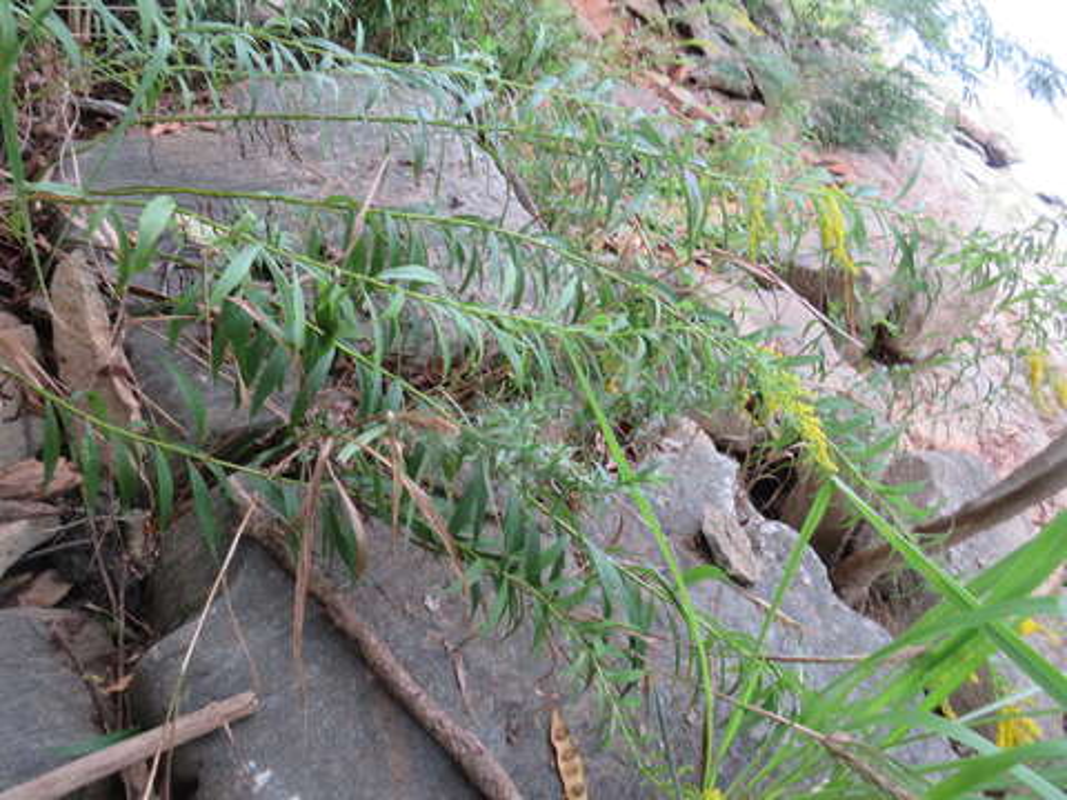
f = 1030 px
Does the narrow green leaf at (205, 512) measure less than 1 inch from side to side?
Answer:
yes
Does the yellow flower cluster at (796, 414) measure less than 3 inches from side to side?
Answer:
yes
So how long's the yellow flower cluster at (796, 414) in inches? Round it. Digits only.
Answer:
4
If you measured the narrow green leaf at (205, 512) with a tape, what would you get along its longest side in inches? Round it. Digits only.
Answer:
3
Find the depth of the yellow flower cluster at (796, 414). Give it in inches. Round it. Digits only.
Answer:
35
Distance of the narrow green leaf at (205, 512) from the lens in inches? Round it. Digits only.
Answer:
33
